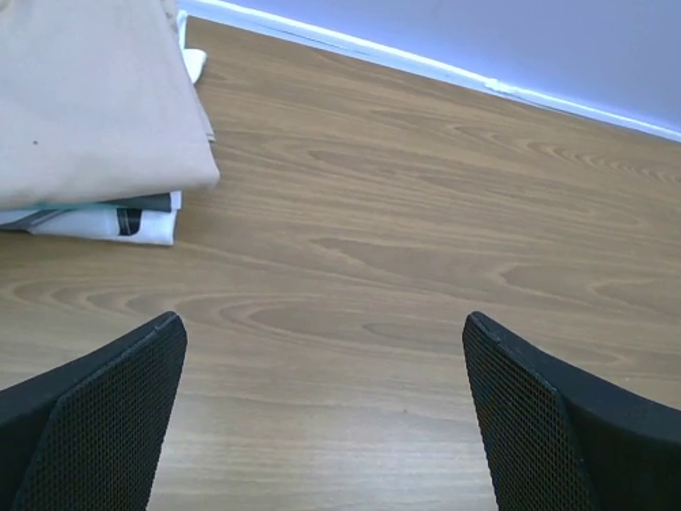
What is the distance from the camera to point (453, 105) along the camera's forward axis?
0.595 m

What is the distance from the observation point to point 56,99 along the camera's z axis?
0.353 meters

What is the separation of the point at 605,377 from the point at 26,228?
511 mm

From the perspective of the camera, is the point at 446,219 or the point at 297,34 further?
the point at 297,34

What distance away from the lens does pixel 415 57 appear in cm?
61.2

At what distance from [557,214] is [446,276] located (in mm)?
168

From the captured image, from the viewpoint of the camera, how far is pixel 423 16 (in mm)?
572

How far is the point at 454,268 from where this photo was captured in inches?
19.74

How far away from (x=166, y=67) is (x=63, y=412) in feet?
1.166

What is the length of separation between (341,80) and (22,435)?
53.1cm

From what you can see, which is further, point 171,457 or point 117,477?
point 171,457

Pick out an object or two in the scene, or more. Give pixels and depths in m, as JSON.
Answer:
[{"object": "pale printed shirt", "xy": [109, 219], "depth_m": 0.395}, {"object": "tan t-shirt", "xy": [36, 82], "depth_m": 0.362}]

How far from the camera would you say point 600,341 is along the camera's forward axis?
1.689ft

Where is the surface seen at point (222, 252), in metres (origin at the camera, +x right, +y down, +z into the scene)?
(-0.098, -0.003, 0.440)

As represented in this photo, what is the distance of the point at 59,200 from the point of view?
1.111 ft

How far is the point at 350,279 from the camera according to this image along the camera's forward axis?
46.4 cm

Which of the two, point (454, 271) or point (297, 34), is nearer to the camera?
point (454, 271)

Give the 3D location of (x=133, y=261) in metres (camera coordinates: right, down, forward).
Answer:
(-0.161, 0.005, 0.416)
